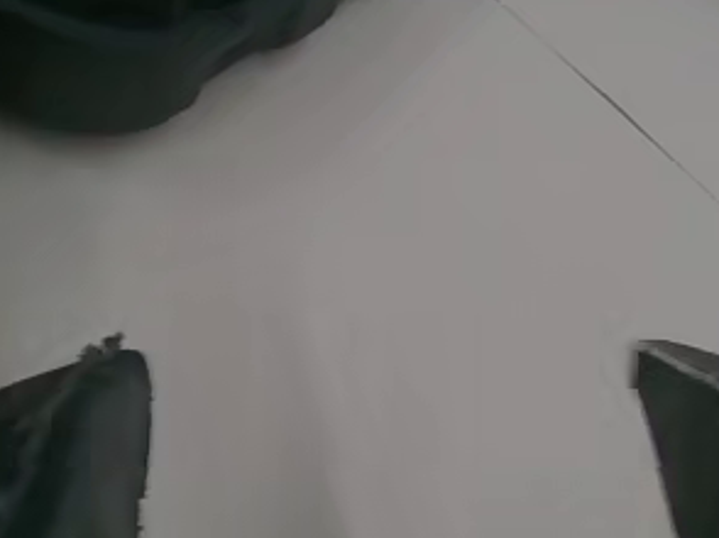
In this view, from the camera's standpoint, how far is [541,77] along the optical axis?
245 mm

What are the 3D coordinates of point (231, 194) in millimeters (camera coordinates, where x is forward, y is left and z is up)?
(185, 25, 15)

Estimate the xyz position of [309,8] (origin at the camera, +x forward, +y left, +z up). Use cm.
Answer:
(20.1, 1.1, 5.5)

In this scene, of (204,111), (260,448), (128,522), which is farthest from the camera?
(204,111)

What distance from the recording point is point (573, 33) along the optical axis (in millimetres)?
263

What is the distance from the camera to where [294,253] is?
0.181 meters

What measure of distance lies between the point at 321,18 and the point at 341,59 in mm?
12

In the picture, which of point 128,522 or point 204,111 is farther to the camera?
point 204,111

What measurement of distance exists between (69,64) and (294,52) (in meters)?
0.070

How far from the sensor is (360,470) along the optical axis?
15.7cm

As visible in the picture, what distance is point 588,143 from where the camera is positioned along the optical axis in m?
0.234

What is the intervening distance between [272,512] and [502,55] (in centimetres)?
14.3

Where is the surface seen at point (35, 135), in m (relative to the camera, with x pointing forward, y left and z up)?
(0.176, 0.061, 0.025)

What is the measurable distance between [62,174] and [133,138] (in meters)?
0.018

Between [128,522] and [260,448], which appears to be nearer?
[128,522]

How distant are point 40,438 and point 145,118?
11.4 cm

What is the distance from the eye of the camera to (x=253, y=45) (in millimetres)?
192

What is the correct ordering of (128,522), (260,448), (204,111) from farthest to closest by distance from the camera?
(204,111), (260,448), (128,522)

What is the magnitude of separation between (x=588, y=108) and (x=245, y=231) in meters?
0.106

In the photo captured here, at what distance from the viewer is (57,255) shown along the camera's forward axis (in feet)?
0.534

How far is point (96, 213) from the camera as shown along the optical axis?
0.171 m

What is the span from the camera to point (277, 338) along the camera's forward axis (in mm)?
167

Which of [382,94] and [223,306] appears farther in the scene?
[382,94]
